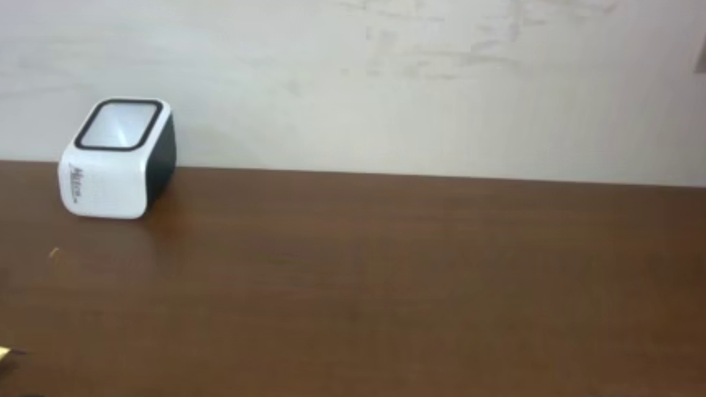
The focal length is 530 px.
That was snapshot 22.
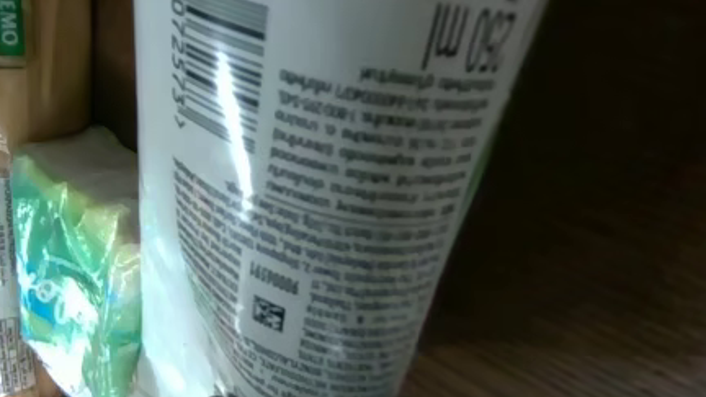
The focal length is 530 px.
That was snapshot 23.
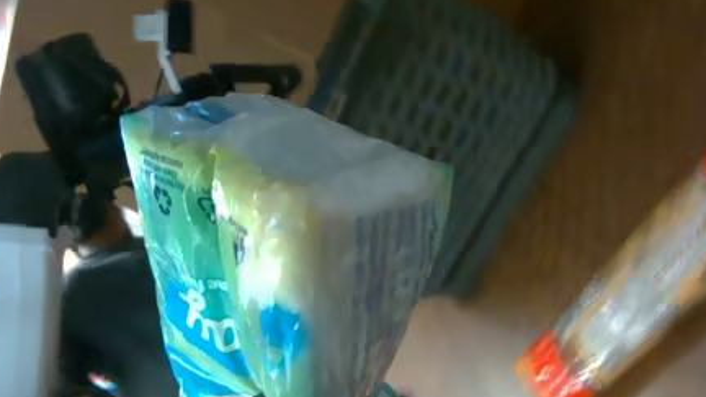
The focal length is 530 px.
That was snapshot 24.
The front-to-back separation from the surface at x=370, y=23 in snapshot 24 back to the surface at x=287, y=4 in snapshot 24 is 389 mm.
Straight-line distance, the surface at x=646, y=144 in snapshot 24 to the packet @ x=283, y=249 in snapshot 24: 564 mm.
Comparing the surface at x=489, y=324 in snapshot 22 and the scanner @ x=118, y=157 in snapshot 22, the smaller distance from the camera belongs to the surface at x=489, y=324 in snapshot 22.
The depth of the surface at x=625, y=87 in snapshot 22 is 585 mm.
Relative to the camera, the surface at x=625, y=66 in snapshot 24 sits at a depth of 631 mm.
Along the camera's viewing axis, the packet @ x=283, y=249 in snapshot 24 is 72 mm out.
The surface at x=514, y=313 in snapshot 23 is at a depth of 96 mm.
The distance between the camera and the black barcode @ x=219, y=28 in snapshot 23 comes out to 60 mm.
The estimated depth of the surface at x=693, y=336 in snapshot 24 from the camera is 419 mm.
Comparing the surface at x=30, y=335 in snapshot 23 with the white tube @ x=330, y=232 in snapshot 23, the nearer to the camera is the white tube @ x=330, y=232 in snapshot 23.
